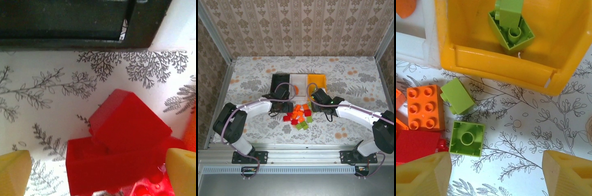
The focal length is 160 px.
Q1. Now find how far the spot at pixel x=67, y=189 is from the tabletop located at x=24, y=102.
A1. Around 0.069 m

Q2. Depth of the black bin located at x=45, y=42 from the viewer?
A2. Around 0.070 m

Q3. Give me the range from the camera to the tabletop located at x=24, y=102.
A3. Around 0.102 m

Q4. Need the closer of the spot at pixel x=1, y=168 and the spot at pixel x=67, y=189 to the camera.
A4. The spot at pixel x=1, y=168

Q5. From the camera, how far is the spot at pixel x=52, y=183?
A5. Around 0.111 m

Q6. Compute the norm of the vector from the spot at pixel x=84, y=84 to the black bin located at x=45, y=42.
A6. Around 0.042 m

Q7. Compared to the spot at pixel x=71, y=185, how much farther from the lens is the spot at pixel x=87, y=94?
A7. Around 0.027 m

